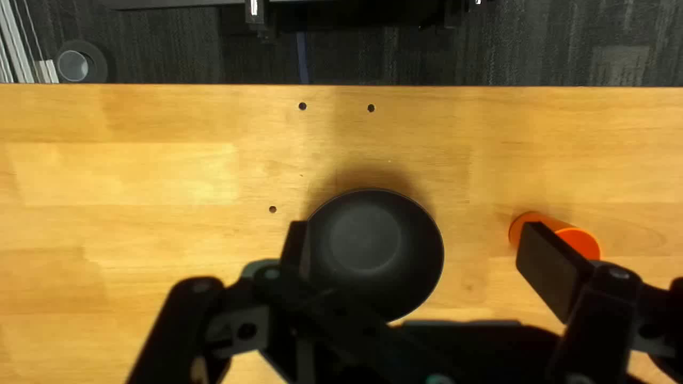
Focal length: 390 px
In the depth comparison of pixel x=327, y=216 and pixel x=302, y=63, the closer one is pixel x=327, y=216.
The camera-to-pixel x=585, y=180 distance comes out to 50.0 centimeters.
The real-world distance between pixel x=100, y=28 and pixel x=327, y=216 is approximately 110.5 centimeters.
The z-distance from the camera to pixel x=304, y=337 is 9.4 centimeters.
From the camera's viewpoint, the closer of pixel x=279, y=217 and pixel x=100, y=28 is pixel x=279, y=217.
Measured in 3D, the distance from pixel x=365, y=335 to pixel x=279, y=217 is 43.3 centimeters.
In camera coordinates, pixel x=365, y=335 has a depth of 8.3 centimeters.
